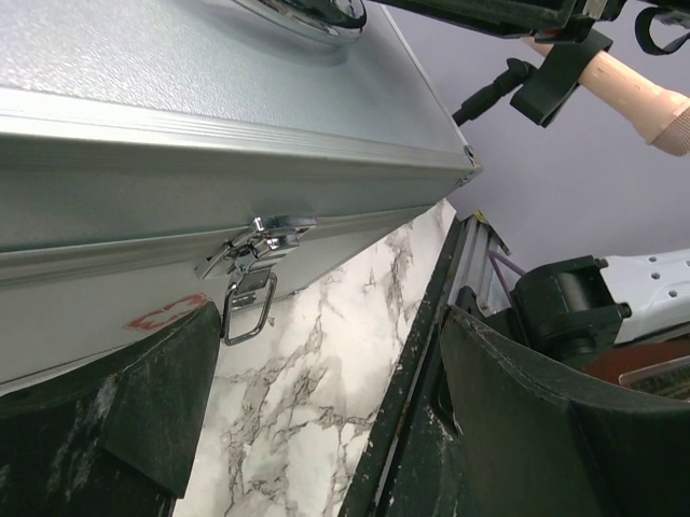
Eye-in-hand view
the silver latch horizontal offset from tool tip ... 27 mm to the left
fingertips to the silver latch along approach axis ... 11 mm
